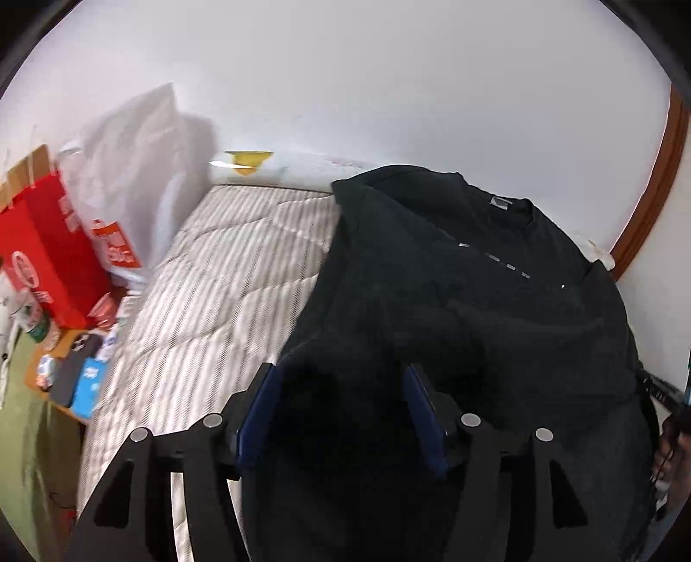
I'd like the distance from the camera to the surface at 191,273. In mm, please. A rough figure will do. Leave out the unit.
Answer:
217
Distance of the surface at 430,417 from the lens? In mm, please. A rough figure will do. Leave out the unit.
Answer:
80
Checking: how far is the surface at 200,405 from my camera right now? In mm, please. A rough figure will do. Leave out the unit.
Answer:
146
How much larger is the depth of the surface at 502,214 than that of the surface at 177,344? In mm, please. A rough figure will do. Leave out the unit.
Answer:
182
how far away is the surface at 191,397 from the camera in this shot
In mm, please. A rough figure will do. Leave out the unit.
Answer:
147
